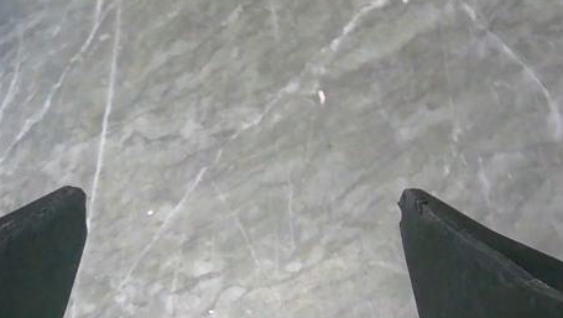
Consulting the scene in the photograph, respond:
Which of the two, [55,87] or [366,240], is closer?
[366,240]

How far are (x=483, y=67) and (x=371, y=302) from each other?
0.13 meters

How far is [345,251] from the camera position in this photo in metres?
0.29

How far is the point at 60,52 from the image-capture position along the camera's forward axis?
39.4 centimetres

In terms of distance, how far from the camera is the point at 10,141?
0.40 m

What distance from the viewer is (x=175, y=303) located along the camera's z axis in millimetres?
320

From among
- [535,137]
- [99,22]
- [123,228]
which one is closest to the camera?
[535,137]

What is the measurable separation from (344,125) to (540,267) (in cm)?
21.2

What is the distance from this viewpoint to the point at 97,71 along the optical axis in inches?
14.81

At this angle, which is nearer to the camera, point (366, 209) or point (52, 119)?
point (366, 209)

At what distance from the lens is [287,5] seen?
32.6 centimetres

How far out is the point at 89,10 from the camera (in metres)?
0.39

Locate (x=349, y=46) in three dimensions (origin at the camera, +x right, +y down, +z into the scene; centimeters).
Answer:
(3.9, -6.5, 30.6)

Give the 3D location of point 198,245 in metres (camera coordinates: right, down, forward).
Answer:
(-0.050, 0.051, 0.321)

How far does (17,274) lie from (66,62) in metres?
0.32

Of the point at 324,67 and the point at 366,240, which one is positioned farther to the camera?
the point at 324,67

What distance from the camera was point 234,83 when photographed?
13.04 inches

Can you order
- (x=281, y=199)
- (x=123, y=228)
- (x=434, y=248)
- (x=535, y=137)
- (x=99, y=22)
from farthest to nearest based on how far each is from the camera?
(x=99, y=22)
(x=123, y=228)
(x=281, y=199)
(x=535, y=137)
(x=434, y=248)

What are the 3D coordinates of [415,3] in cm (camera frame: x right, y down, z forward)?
(7.4, -8.6, 29.6)

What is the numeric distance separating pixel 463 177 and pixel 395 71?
0.221ft

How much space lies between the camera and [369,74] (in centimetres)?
29.9

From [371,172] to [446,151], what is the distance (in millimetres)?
39

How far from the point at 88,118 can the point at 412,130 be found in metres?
0.22
